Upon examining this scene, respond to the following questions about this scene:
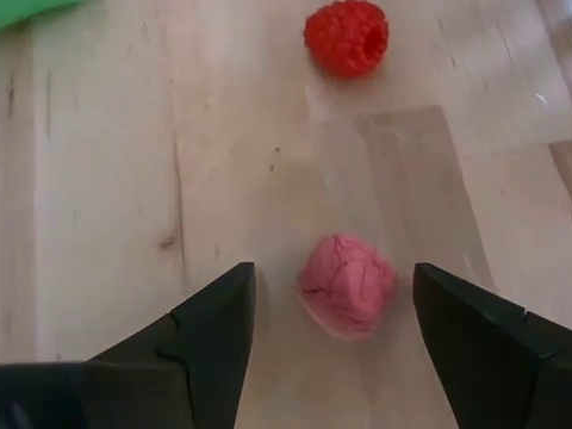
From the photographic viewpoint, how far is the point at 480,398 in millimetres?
72

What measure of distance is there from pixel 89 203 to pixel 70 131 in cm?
2.6

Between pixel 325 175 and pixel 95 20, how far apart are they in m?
0.10

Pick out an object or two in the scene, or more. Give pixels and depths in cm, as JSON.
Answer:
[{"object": "small pink lumpy toy fruit", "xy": [344, 286], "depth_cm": 9.3}]

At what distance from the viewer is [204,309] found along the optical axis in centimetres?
7.7

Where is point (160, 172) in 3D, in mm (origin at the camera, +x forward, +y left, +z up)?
(126, 40, 13)

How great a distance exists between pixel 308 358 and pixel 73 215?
85 millimetres

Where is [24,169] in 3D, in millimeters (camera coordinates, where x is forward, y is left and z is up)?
(129, 84, 14)

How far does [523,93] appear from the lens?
0.12 meters

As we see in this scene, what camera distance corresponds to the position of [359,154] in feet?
0.40

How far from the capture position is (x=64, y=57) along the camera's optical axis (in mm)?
138

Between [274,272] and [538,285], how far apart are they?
3.09 inches

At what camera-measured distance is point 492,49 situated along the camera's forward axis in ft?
0.42

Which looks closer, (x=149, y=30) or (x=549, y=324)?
(x=549, y=324)

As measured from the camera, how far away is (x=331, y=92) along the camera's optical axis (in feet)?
0.42

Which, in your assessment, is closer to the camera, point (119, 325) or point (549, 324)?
point (549, 324)

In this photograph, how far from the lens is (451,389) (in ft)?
0.27
